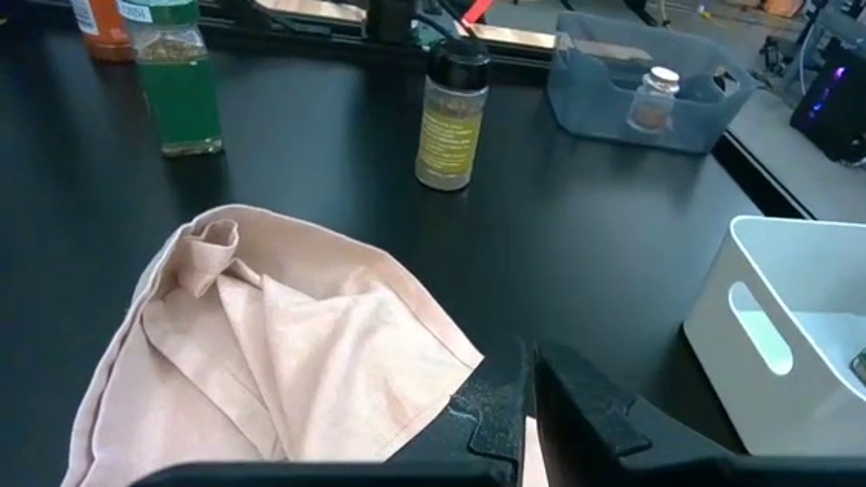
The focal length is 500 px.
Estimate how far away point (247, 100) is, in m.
0.449
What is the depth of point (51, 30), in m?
0.474
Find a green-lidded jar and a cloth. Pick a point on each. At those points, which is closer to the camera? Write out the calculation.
Green-lidded jar: at (173, 67), depth ≈ 32.7 cm
Cloth: at (288, 355), depth ≈ 23.1 cm
Comparison: 23.1 < 32.7
Answer: cloth
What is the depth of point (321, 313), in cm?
24.8
